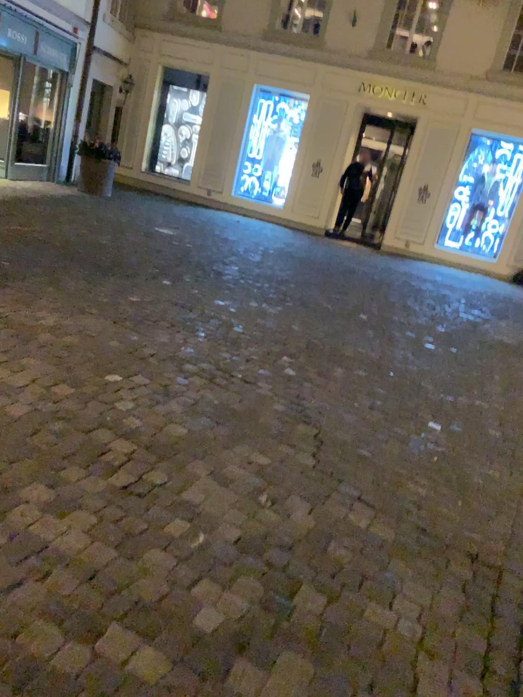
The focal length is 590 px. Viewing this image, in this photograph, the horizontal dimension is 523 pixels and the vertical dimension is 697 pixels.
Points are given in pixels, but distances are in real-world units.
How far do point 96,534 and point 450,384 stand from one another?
342 cm

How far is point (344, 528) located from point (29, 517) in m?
1.13

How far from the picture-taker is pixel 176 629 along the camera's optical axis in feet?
5.36

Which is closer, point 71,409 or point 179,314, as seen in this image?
point 71,409

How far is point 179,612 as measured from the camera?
1.69 metres

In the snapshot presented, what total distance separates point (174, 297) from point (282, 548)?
3.17 m

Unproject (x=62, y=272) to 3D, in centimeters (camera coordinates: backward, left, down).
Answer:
(-497, 167, -64)

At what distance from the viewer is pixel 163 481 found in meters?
2.30

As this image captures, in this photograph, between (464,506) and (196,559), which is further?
(464,506)

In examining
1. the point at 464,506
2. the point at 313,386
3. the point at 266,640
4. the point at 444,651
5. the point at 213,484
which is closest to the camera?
the point at 266,640

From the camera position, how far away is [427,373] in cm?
467

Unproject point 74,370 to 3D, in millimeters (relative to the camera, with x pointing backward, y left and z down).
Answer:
(-3095, 982, 113)

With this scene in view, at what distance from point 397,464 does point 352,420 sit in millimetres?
514

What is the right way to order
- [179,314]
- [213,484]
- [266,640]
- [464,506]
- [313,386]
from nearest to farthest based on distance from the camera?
[266,640] → [213,484] → [464,506] → [313,386] → [179,314]

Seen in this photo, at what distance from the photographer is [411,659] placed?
5.82 ft

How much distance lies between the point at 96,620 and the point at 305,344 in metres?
3.11

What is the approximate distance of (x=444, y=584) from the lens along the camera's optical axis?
209 cm

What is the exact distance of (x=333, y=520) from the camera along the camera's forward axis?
231 cm

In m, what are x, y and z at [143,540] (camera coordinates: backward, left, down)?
(-1.95, 0.39, 0.63)

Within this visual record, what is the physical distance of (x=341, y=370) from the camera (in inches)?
164

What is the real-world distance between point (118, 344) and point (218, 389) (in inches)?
29.3

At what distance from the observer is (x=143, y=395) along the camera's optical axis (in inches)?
118

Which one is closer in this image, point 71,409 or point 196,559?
point 196,559
